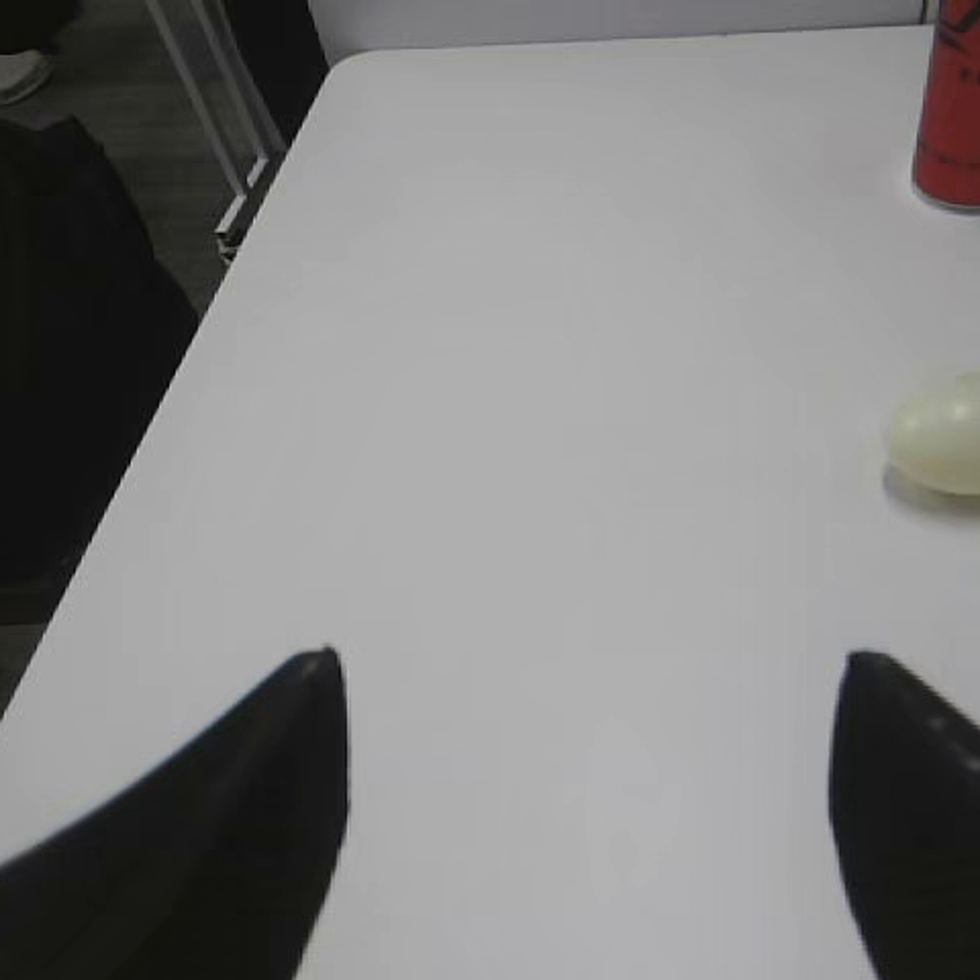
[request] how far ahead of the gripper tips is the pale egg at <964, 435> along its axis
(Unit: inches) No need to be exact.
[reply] ~9 inches
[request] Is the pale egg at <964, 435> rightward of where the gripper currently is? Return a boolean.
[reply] True
